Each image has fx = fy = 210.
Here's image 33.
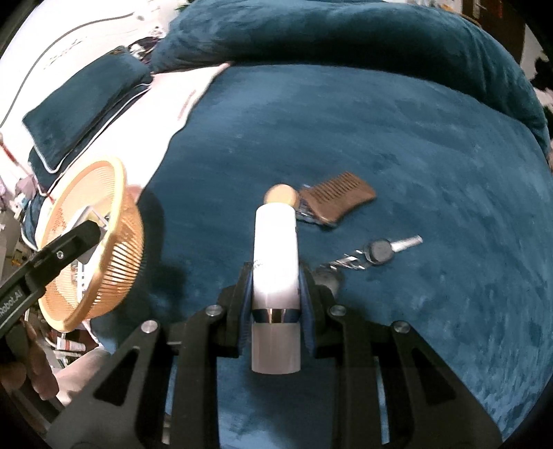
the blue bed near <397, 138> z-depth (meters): 0.281
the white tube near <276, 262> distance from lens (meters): 0.105
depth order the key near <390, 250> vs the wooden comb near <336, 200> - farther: wooden comb
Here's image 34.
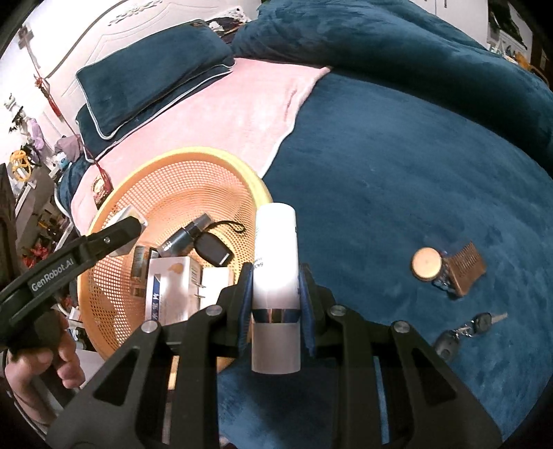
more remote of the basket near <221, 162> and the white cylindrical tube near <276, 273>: basket
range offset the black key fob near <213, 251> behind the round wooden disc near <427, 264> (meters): 0.073
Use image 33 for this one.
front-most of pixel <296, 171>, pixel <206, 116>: pixel <296, 171>
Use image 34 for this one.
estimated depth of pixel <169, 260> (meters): 0.236
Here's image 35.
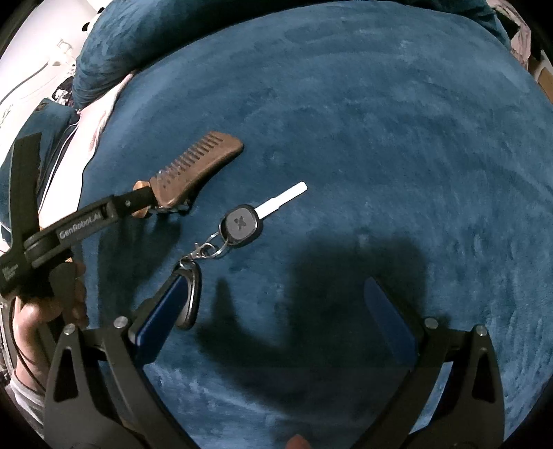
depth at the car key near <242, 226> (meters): 0.149
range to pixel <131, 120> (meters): 0.305
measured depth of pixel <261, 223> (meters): 0.150
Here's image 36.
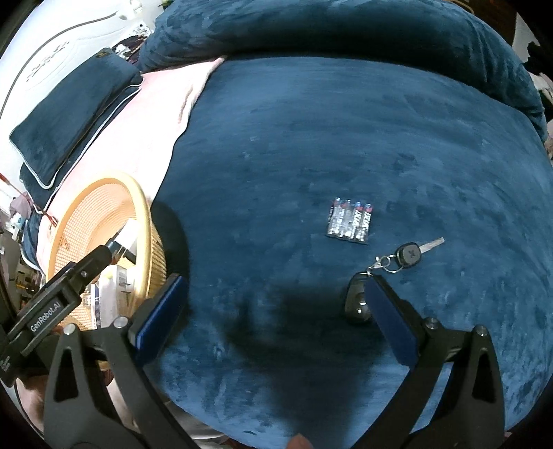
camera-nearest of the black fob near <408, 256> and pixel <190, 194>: black fob near <408, 256>
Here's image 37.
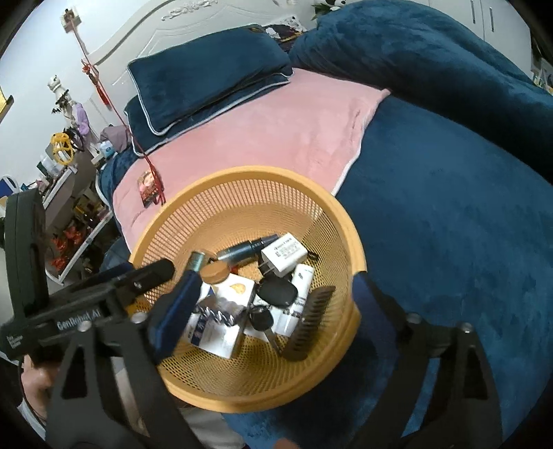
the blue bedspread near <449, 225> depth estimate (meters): 0.227
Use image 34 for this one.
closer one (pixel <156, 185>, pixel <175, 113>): pixel <156, 185>
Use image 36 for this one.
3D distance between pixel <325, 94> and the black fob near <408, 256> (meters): 0.326
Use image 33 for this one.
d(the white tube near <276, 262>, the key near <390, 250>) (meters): 0.156
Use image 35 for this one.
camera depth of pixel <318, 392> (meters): 0.103
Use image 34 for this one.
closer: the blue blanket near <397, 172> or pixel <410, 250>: pixel <410, 250>
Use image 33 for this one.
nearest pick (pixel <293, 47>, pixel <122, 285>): pixel <122, 285>
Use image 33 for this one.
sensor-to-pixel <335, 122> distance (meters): 0.321
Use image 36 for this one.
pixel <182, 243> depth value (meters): 0.275
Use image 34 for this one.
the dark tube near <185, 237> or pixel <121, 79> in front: dark tube near <185, 237>
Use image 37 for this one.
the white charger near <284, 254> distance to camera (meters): 0.238
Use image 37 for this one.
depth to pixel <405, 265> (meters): 0.221
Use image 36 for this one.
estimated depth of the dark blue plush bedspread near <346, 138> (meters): 0.293
